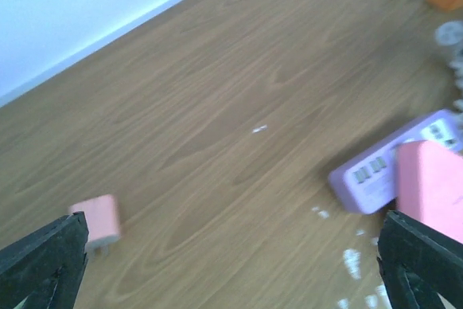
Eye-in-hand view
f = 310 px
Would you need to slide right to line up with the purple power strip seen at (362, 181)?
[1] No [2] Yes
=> 2
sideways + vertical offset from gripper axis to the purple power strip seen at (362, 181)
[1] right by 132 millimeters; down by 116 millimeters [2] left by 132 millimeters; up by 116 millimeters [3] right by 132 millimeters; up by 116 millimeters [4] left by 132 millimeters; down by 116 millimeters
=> 1
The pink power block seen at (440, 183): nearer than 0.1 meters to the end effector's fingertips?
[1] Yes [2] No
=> 2
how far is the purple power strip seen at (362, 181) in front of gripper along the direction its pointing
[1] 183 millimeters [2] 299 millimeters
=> 1
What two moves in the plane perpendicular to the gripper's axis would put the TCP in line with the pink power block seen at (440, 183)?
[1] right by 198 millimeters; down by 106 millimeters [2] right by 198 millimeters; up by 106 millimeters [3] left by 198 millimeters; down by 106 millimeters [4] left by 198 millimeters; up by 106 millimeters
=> 1
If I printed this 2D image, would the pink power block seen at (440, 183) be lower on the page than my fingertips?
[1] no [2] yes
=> 1
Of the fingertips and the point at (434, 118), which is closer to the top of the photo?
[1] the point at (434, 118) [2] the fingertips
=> 1
